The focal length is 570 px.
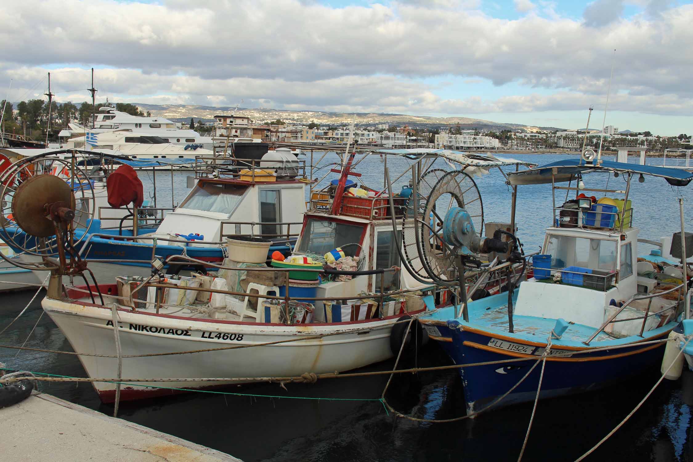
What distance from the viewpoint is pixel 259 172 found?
46.2 feet

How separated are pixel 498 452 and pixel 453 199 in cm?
388

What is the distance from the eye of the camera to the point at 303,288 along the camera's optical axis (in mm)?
9281

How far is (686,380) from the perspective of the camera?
11.2m

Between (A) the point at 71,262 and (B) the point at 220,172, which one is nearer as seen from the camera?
(A) the point at 71,262

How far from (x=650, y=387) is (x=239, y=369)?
7424mm

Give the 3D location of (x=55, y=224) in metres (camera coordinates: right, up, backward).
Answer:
(-3.71, 0.09, -7.23)

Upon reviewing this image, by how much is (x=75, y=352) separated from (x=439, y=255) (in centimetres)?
553

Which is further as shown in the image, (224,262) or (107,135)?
(107,135)

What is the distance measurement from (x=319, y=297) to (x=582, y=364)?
164 inches

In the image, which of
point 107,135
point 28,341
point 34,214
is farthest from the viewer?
point 107,135

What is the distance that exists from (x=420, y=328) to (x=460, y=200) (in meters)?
2.52

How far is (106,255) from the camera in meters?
12.7

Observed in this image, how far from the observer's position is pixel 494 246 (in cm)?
779

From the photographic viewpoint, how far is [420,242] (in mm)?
8109

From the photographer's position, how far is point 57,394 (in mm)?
9500

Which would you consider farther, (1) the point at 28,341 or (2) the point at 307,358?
(1) the point at 28,341

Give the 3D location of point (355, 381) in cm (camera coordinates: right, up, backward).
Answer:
(17, -270, -1018)

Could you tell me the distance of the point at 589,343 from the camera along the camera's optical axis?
8508 millimetres

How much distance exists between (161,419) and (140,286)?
2100 mm

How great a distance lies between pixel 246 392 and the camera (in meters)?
9.25

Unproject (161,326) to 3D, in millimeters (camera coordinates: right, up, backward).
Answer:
(-2631, -1354, -8094)

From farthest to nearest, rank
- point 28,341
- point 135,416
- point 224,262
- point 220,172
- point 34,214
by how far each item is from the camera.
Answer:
point 220,172 → point 28,341 → point 224,262 → point 135,416 → point 34,214
